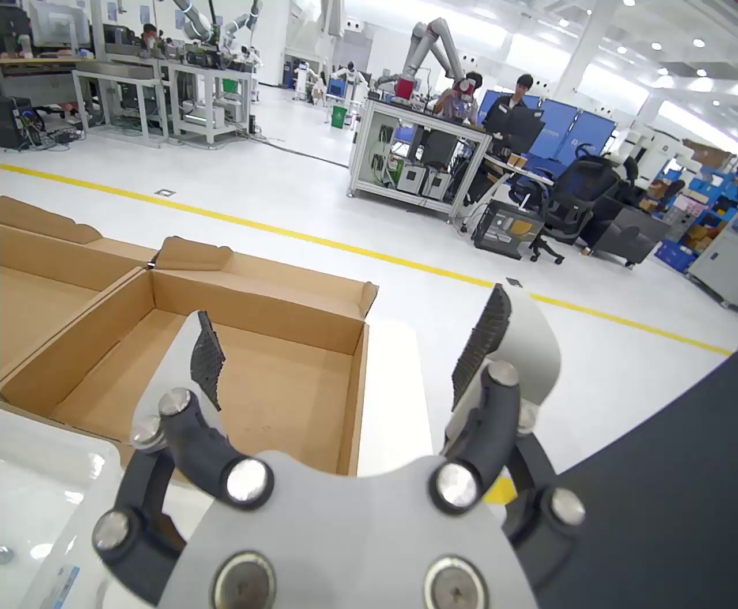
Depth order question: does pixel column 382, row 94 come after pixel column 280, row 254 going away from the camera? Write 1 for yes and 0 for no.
1
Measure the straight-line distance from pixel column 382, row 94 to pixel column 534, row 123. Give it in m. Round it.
1.5 m
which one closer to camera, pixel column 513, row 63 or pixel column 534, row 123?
pixel column 534, row 123
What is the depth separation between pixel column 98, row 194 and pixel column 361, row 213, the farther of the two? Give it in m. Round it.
0.7 m
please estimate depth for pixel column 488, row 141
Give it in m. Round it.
2.6 m
